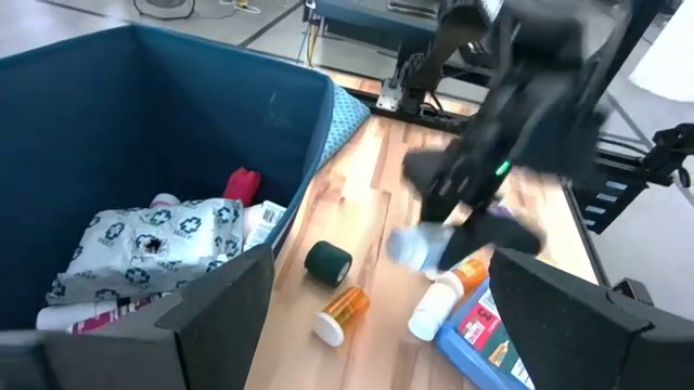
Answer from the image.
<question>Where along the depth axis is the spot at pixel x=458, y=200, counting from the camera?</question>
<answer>About 34.7 centimeters</answer>
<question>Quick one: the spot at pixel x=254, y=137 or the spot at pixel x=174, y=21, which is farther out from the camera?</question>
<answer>The spot at pixel x=174, y=21</answer>
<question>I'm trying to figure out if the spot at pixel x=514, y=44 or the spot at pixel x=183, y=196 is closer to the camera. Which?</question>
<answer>The spot at pixel x=514, y=44</answer>
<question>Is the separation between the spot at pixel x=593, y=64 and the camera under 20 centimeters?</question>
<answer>No</answer>
